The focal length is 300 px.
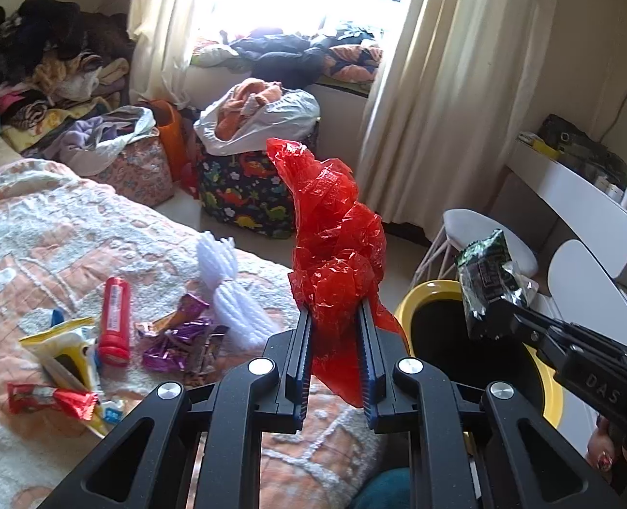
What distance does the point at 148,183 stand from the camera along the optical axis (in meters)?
1.214

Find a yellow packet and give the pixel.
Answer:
(60, 348)

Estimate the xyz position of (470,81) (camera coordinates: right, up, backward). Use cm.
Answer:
(66.7, 73.6, -98.7)

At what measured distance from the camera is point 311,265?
0.400ft

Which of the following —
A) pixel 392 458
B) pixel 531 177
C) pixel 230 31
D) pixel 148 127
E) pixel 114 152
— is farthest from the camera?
pixel 230 31

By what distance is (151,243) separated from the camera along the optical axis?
0.356 meters

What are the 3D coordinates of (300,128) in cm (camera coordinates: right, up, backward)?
(-5.2, 47.2, -105.2)

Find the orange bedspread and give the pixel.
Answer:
[17,246]

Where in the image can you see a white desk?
[588,203]

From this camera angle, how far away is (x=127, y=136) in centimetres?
103.1

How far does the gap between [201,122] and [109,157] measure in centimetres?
42.2

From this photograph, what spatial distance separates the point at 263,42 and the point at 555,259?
5.283 ft

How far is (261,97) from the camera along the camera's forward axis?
3.243 feet

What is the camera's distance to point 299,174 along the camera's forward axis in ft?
0.465

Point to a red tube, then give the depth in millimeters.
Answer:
(114, 319), 234 millimeters

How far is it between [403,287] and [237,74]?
4.493ft

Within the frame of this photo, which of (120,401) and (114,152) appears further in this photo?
(114,152)

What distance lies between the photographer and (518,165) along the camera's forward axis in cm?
102.7

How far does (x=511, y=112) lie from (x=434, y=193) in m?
0.546

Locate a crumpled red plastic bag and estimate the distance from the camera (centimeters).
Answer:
[336, 261], 11.2 centimeters

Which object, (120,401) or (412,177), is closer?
(120,401)

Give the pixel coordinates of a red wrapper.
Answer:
(50, 399)

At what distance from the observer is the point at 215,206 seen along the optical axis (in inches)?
49.67
